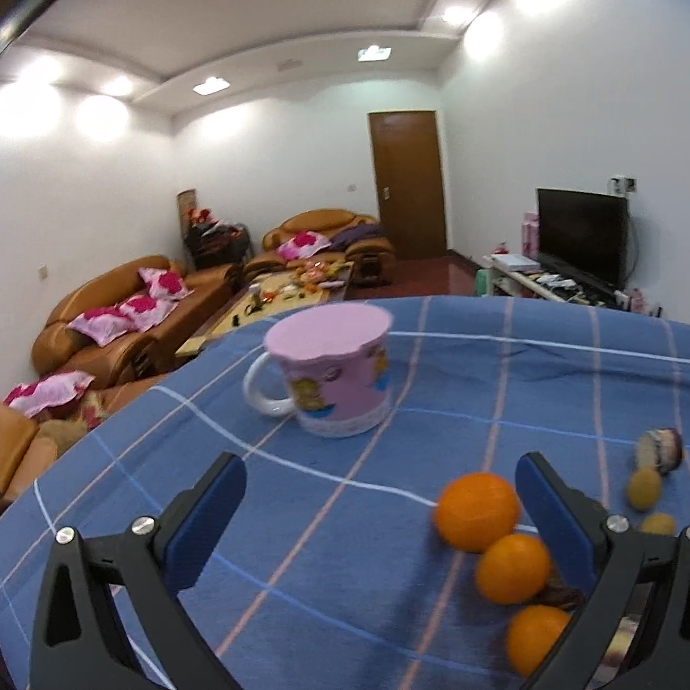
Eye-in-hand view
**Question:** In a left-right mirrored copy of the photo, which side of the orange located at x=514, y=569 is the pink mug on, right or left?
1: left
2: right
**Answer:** 2

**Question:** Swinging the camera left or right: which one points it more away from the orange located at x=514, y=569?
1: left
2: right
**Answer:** 1

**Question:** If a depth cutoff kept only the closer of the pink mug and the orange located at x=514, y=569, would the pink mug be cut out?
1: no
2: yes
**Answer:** 2

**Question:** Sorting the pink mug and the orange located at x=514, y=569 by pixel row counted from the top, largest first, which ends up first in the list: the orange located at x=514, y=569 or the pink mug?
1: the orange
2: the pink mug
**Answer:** 1

